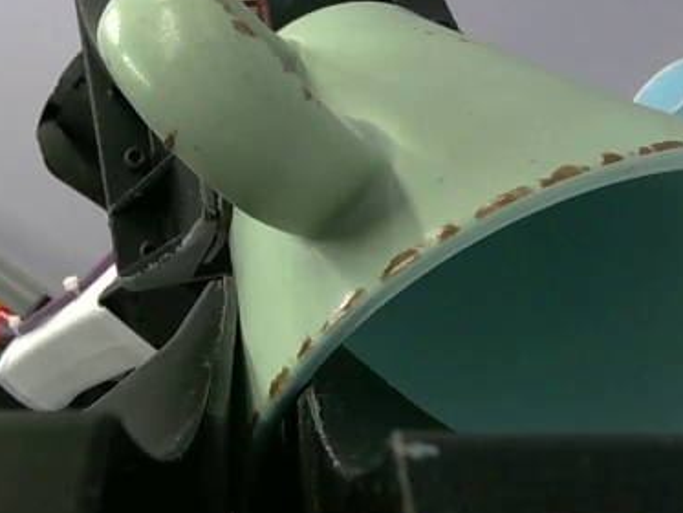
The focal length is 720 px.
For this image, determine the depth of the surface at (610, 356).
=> That's 15.1 centimetres.
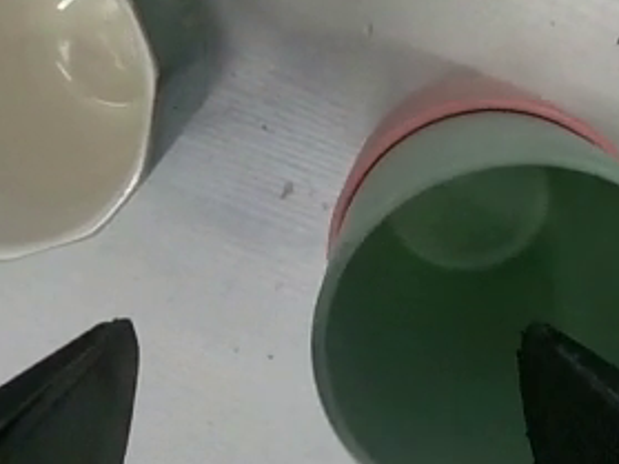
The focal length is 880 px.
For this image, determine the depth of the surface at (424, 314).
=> That's 24.6 centimetres.
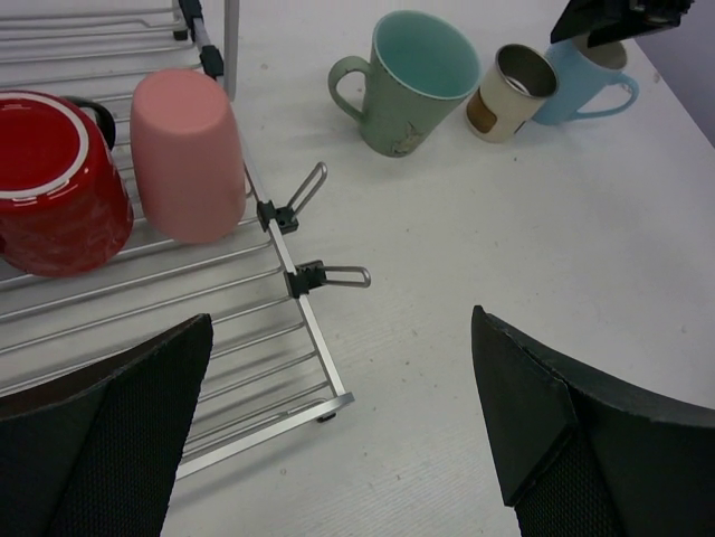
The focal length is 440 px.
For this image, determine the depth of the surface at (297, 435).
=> That's 33.8 centimetres.
